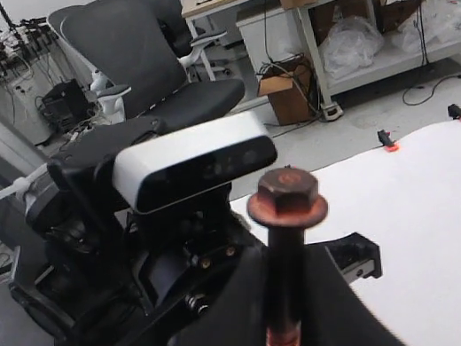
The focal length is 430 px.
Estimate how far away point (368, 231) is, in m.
0.537
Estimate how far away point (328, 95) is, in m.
2.288
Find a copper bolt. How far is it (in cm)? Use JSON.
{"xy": [286, 205], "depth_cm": 9.8}
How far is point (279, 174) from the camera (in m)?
0.104
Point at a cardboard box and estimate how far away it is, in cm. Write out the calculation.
Location: (289, 104)
Opposite edges: (285, 62), (285, 124)
Size in the image = 124 − 62 = 62 px
Real size ≈ 33.4 cm
Distance = focal length × real size / size in the image = 430 × 33.4 / 62 = 231.6 cm
